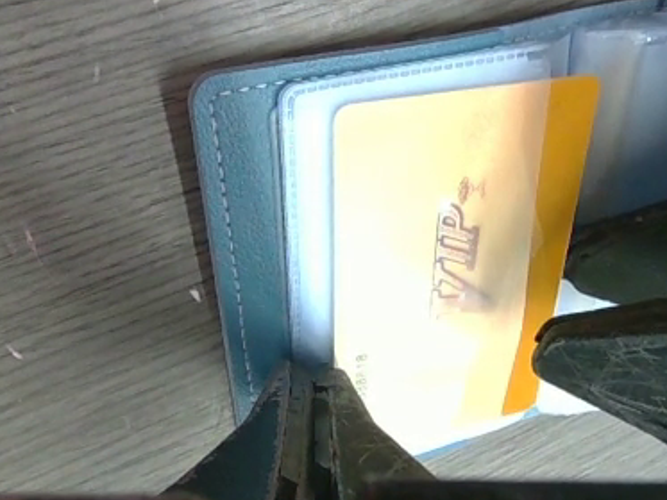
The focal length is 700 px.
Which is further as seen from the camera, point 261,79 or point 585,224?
point 585,224

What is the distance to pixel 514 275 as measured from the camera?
0.151 m

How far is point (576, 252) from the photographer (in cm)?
15.4

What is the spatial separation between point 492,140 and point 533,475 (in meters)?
0.115

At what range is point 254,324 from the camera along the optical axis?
0.139m

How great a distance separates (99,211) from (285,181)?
0.108 feet

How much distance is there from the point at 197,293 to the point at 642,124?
96mm

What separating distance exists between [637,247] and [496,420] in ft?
0.182

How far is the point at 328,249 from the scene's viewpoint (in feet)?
0.442

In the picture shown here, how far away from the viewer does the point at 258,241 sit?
0.131 metres

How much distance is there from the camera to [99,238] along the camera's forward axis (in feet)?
0.406

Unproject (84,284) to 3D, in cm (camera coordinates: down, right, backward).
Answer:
(0.6, -4.5, -12.6)

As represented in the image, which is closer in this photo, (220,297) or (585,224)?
(220,297)

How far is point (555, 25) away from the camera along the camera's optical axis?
14.1 cm

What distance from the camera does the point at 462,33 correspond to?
5.34 inches

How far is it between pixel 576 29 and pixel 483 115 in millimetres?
29

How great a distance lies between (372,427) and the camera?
4.01 inches

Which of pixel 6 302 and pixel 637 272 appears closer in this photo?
pixel 6 302

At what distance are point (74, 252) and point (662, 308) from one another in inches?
4.11

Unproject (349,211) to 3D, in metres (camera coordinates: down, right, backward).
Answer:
(-0.007, 0.003, -0.132)

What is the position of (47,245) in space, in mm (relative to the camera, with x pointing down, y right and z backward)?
(-1, -49, -120)
